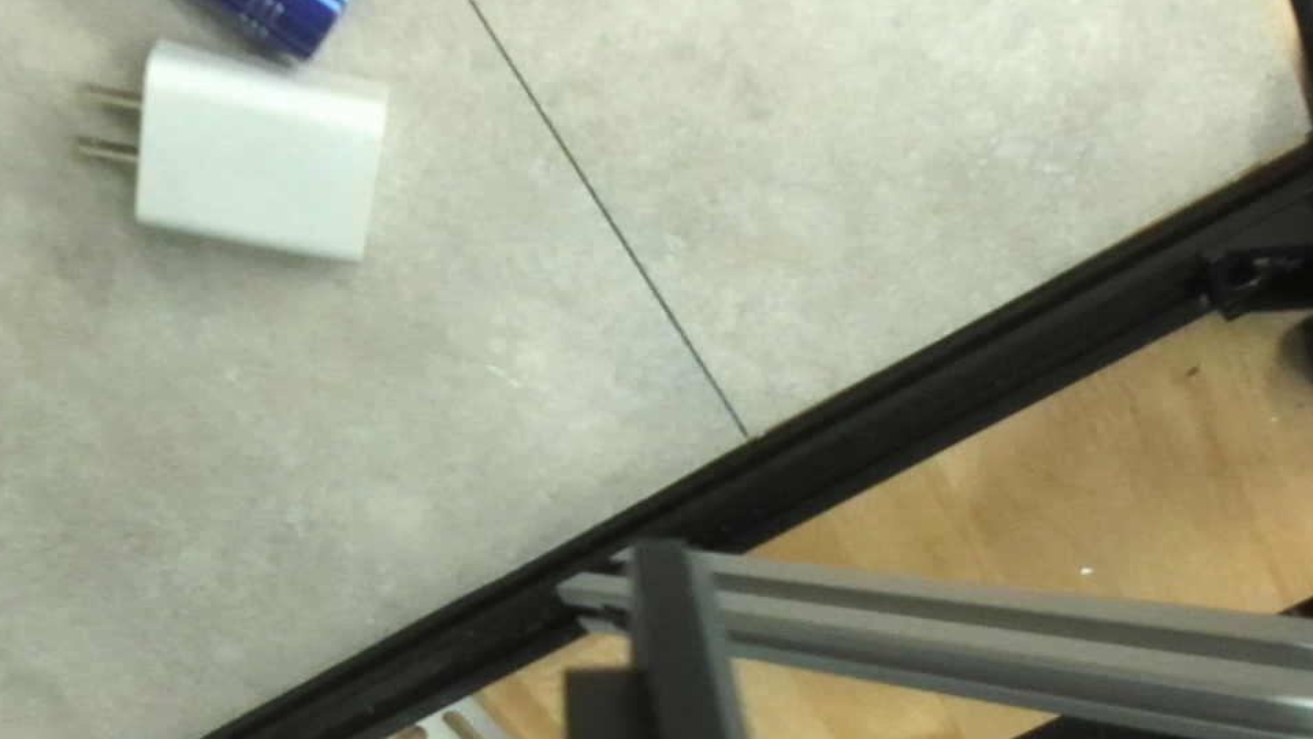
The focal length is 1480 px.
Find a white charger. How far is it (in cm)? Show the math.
Pixel: (252, 155)
Edge pixels: (212, 236), (245, 61)
Apparent size = √((245 - 212)² + (236 - 61)²) = 178 px
True size ≈ 3.9 cm
Depth = focal length · true size / apparent size = 1480 · 3.9 / 178 = 32.4 cm
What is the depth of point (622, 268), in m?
0.374
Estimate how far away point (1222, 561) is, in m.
0.443
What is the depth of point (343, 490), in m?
0.405
